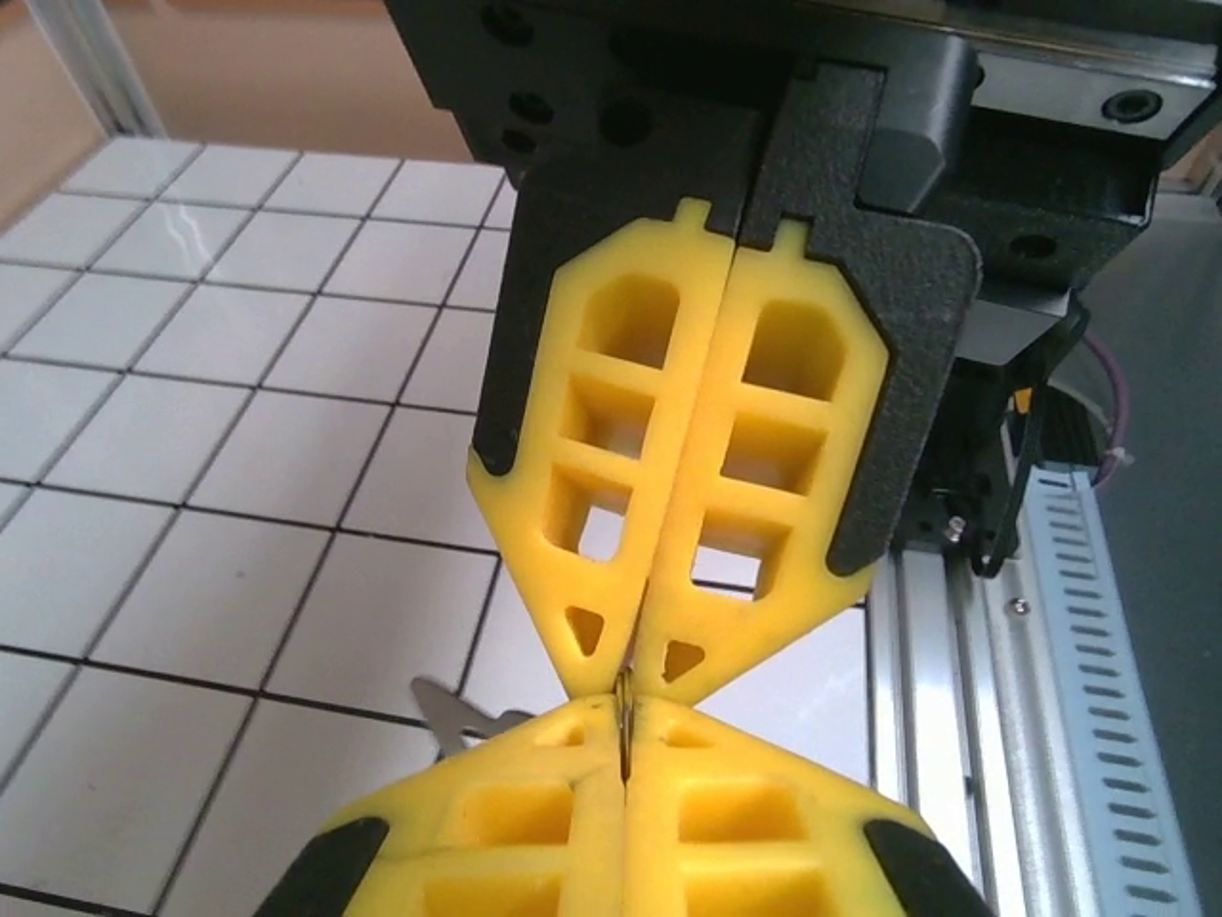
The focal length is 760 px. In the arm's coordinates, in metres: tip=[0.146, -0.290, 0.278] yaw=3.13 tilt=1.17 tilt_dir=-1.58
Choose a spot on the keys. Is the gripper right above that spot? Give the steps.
Keys: pixel (453, 709)
Spot straight below the gripper: below the picture
Error right in the picture ≈ -0.082 m
Error up in the picture ≈ 0.113 m
Picture right, in the arm's axes = (cos(yaw), sin(yaw)) = (cos(3.13), sin(3.13)) = (-1.000, 0.012)
Picture up, in the arm's axes = (-sin(yaw), cos(yaw)) = (-0.012, -1.000)
Move = error right × picture right + error up × picture up = -0.082 × (-1.000, 0.012) + 0.113 × (-0.012, -1.000) = (0.081, -0.114) m
Goal = tip + move = (0.146, -0.290) + (0.081, -0.114) = (0.227, -0.404) m
Length of the move = √(0.081² + (-0.114)²) = 0.140 m
Lined up (within 0.02 m)? 0.140 ≥ 0.02, so no
